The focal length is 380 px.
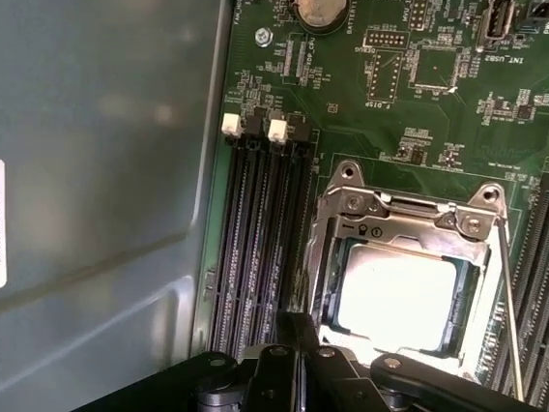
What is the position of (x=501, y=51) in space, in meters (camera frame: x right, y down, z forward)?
(0.085, -0.058, 0.144)

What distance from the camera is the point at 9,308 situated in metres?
0.090

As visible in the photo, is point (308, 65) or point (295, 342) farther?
point (308, 65)

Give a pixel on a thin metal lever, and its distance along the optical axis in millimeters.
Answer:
(509, 312), 135 millimeters

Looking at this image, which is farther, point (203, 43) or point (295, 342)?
point (203, 43)

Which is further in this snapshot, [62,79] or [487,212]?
[487,212]

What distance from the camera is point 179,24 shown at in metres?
0.138

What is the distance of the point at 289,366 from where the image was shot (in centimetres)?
10.6

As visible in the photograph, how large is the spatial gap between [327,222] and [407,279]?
0.129 feet

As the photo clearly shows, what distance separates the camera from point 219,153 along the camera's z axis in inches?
6.92

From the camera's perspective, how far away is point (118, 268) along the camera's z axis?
0.426 ft

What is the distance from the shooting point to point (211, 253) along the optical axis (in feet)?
0.604

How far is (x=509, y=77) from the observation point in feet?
0.473

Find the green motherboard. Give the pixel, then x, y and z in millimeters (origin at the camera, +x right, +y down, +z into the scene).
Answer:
(419, 59), at (57, -58, 152)

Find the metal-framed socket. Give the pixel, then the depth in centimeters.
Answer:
(410, 209), 15.3 centimeters

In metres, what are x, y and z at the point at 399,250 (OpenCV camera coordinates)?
(0.050, 0.018, 0.155)

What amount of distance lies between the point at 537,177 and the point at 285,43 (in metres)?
0.114

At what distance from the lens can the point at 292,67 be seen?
0.542 ft

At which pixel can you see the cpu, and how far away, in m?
(395,296), 0.157 m

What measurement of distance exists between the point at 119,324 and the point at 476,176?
14.8 centimetres

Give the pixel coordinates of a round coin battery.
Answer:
(323, 1)
